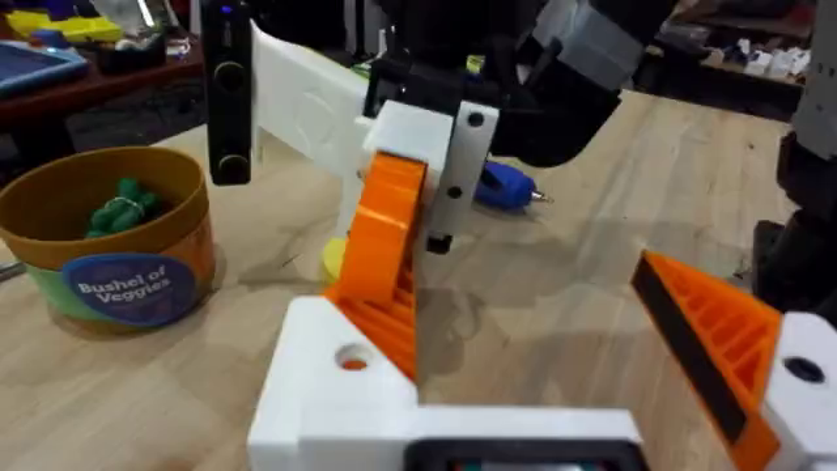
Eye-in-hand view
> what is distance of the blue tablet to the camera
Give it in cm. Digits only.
108.9
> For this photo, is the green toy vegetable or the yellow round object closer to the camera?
green toy vegetable
